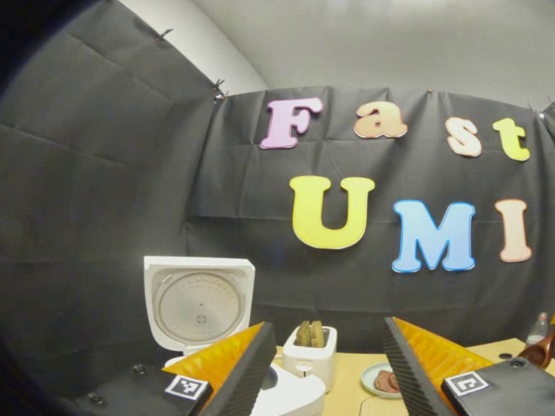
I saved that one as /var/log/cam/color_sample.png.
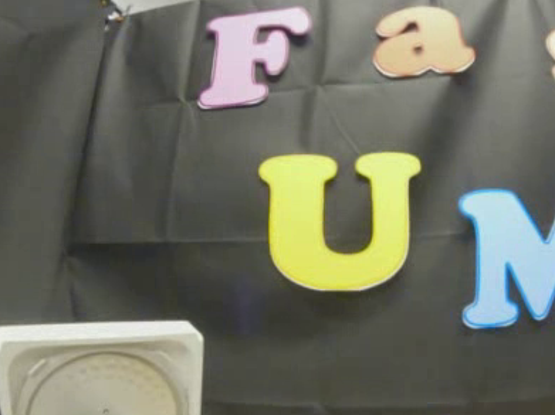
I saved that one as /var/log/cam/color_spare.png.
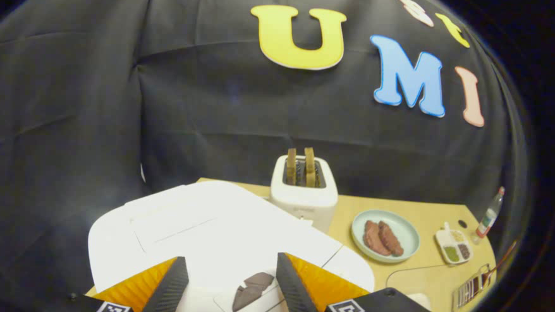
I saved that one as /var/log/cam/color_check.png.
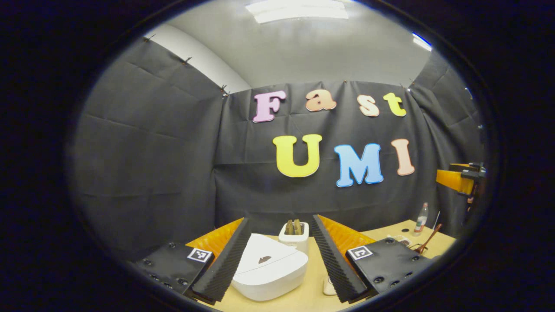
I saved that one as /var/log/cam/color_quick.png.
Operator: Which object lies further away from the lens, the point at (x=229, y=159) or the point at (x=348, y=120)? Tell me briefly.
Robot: The point at (x=229, y=159), I'd say.
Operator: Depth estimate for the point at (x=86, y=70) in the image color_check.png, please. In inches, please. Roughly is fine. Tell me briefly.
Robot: About 16 inches.
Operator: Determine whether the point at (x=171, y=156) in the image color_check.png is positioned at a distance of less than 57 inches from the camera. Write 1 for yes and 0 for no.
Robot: 1
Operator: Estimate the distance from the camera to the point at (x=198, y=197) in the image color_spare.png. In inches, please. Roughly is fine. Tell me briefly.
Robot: Estimated at 42 inches.
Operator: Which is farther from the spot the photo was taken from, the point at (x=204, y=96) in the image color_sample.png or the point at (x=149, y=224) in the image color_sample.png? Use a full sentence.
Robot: That would be the point at (x=204, y=96) in the image color_sample.png.
